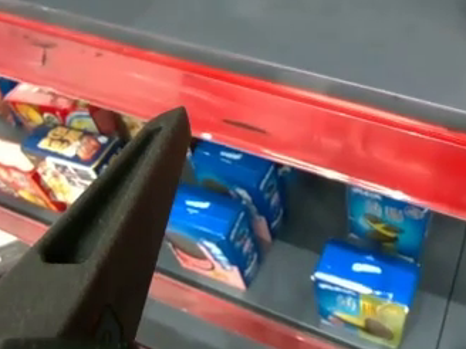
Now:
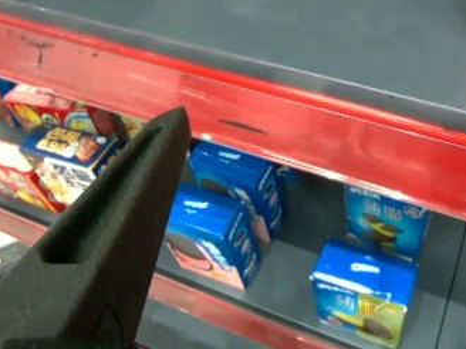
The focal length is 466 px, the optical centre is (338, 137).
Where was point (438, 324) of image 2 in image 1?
[439, 324]
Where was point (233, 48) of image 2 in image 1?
[237, 49]
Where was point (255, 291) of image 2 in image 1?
[256, 291]
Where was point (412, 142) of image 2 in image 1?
[415, 143]
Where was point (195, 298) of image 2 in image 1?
[196, 298]
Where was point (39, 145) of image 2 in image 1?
[40, 144]
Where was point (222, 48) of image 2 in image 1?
[226, 49]
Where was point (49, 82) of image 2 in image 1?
[51, 82]
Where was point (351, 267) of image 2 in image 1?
[353, 267]
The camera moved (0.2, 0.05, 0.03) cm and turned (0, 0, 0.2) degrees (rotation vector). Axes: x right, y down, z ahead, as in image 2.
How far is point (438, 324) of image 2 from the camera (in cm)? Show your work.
Match in image 1: (439, 324)
Lens distortion: small
With the camera's turn undone = (439, 324) rotated by (0, 0, -0.2) degrees = (440, 324)
Shift in x = 440 - 438 = 2 px, too small to triangulate
Depth by eye ≈ 57.3 cm
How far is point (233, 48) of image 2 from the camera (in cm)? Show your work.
Match in image 1: (237, 49)
Lens distortion: small
With the camera's turn undone = (237, 49) rotated by (0, 0, -0.2) degrees = (237, 49)
Shift in x = 237 - 233 = 4 px, too small to triangulate
Depth by eye ≈ 24.5 cm
